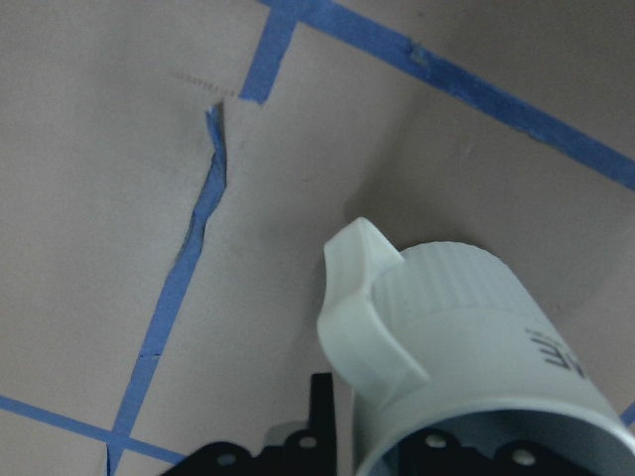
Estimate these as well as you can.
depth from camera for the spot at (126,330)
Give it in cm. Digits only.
22.3
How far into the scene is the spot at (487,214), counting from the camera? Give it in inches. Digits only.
7.6
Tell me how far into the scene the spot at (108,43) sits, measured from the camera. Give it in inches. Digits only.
6.5
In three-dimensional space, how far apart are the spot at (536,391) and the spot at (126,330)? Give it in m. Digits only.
0.185
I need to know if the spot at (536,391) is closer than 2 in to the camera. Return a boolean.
False
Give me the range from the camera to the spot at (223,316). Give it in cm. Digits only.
21.9
